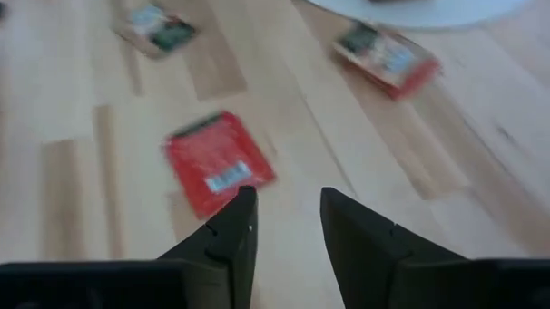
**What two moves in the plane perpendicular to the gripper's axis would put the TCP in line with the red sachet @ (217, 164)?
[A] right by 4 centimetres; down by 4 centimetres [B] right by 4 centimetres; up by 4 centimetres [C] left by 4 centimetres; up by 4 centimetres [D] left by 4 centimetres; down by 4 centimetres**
[D] left by 4 centimetres; down by 4 centimetres

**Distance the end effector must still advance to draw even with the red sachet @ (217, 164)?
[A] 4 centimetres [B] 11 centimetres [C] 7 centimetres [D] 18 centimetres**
[B] 11 centimetres

